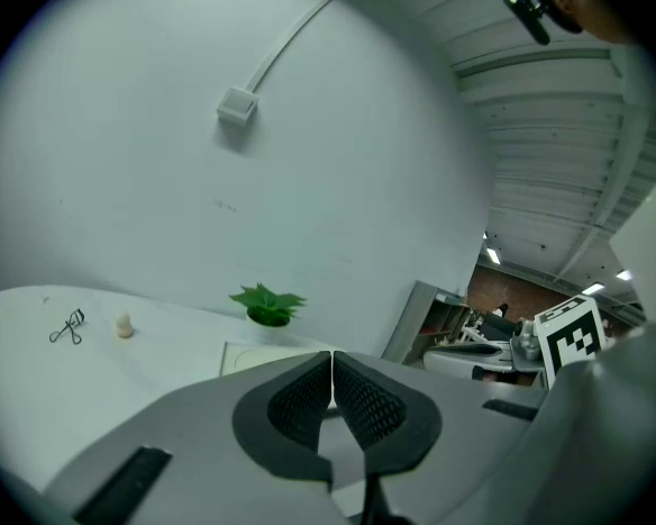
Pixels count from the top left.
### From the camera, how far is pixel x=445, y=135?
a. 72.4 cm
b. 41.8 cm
a. 72.4 cm

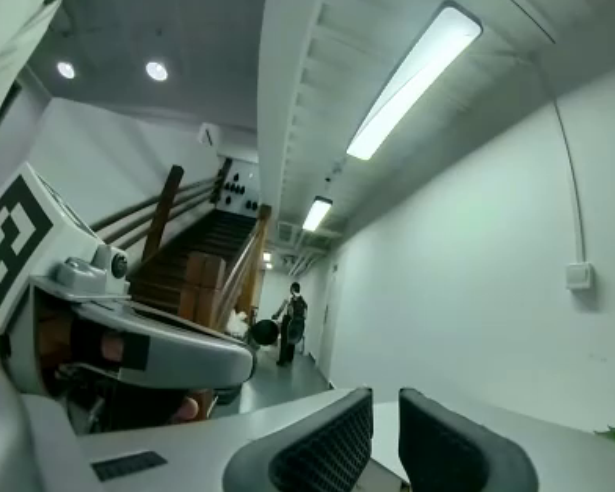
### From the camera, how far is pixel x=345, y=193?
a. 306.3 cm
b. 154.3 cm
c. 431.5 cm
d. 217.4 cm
a. 306.3 cm

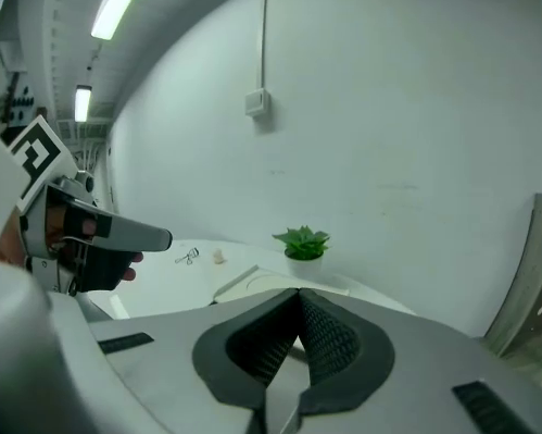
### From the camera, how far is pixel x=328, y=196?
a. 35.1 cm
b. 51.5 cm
b. 51.5 cm

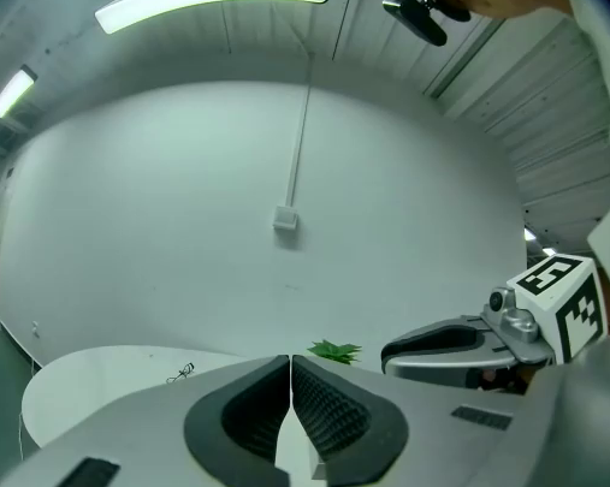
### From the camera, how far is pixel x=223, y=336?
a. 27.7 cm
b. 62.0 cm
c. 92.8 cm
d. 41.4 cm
b. 62.0 cm

